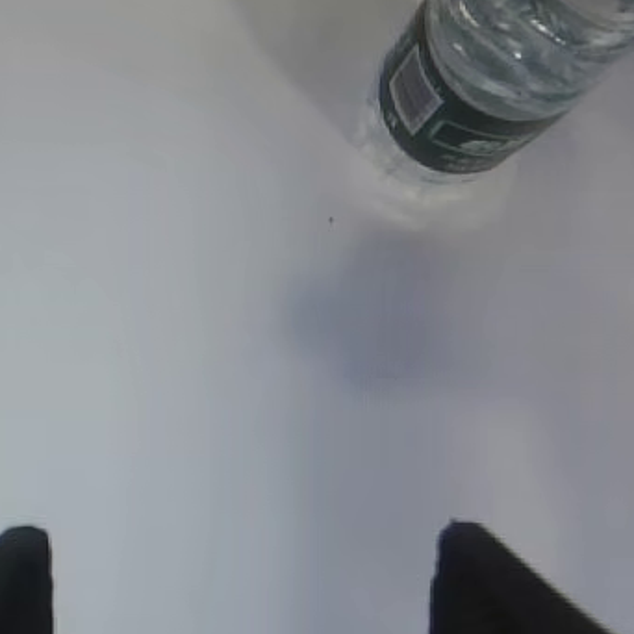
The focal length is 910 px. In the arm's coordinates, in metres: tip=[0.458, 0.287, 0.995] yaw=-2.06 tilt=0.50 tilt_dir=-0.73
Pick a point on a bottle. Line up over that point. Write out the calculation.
Bottle: at (527, 17)
Going straight down, the gripper lands at: (157, 506)
Offset right in the picture ≈ 0.093 m
Offset up in the picture ≈ 0.138 m
Picture right, in the arm's axes = (cos(yaw), sin(yaw)) = (cos(-2.06), sin(-2.06)) = (-0.470, -0.883)
Picture up, in the arm's axes = (-sin(yaw), cos(yaw)) = (0.883, -0.470)
Move = offset right · picture right + offset up · picture up = 0.093 · (-0.470, -0.883) + 0.138 · (0.883, -0.470) = (0.078, -0.147) m
Goal = tip + move = (0.458, 0.287) + (0.078, -0.147) = (0.536, 0.140) m
Distance to move = √(0.078² + (-0.147)²) = 0.166 m
Lined up before the move (within 0.02 m)? 0.166 ≥ 0.02, so no
